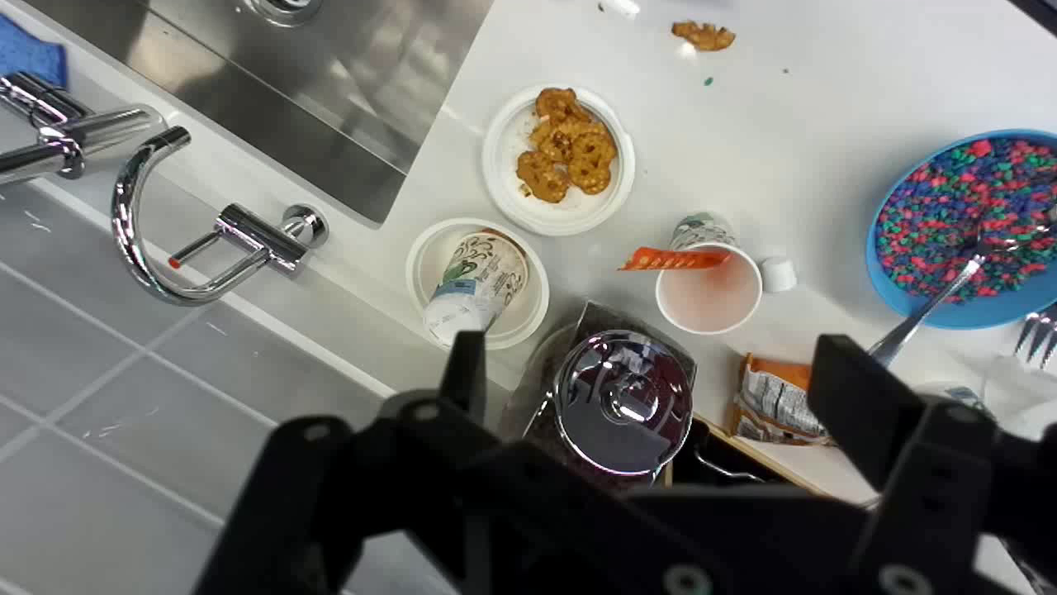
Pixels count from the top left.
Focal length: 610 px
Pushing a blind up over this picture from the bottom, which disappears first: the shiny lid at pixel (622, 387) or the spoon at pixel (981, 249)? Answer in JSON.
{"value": "the shiny lid"}

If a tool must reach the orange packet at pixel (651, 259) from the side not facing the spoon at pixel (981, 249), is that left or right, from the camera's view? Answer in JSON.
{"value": "left"}

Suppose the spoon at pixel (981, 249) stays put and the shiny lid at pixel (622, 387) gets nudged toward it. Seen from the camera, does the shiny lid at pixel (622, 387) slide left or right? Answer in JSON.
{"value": "right"}

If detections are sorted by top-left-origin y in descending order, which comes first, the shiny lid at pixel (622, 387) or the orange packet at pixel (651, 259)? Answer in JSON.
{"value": "the shiny lid"}

